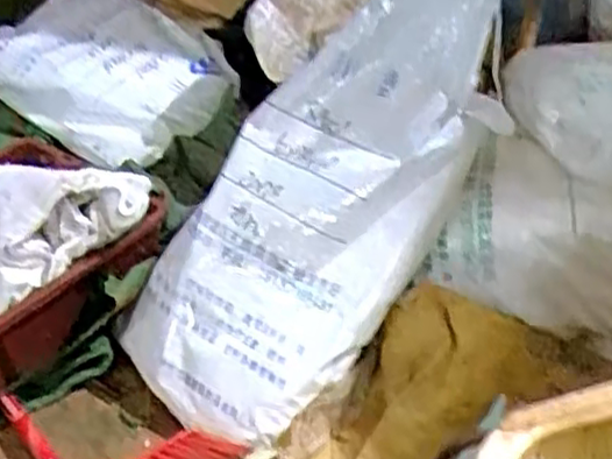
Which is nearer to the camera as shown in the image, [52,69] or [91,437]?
[91,437]

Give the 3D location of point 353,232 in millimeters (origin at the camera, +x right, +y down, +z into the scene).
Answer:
(56, 3, 951)

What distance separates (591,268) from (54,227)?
67.2 cm

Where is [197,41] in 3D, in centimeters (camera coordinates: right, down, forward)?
(-21.3, -36.8, 157.4)

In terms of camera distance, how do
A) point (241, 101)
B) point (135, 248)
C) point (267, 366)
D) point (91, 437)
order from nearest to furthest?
1. point (267, 366)
2. point (91, 437)
3. point (135, 248)
4. point (241, 101)

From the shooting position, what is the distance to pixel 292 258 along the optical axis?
977 mm

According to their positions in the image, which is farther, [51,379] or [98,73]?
[98,73]

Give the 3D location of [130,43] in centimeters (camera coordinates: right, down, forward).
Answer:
(-37.1, -39.3, 170.7)

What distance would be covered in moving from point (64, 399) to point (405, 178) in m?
0.551

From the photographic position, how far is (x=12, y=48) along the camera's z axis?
5.457 ft

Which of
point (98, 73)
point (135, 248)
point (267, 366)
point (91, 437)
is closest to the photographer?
point (267, 366)

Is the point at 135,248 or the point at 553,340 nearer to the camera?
the point at 553,340

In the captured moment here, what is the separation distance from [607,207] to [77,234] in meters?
0.675

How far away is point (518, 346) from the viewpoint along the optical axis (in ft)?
3.235

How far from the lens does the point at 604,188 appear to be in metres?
0.980

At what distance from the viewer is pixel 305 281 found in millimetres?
968

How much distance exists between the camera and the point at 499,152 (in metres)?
1.007

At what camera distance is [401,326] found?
99.0 cm

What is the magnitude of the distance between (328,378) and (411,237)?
0.630ft

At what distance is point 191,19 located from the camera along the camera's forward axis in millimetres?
1606

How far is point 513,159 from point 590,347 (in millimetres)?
252

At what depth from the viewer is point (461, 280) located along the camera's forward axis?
38.31 inches

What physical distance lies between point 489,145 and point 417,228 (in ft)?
0.512
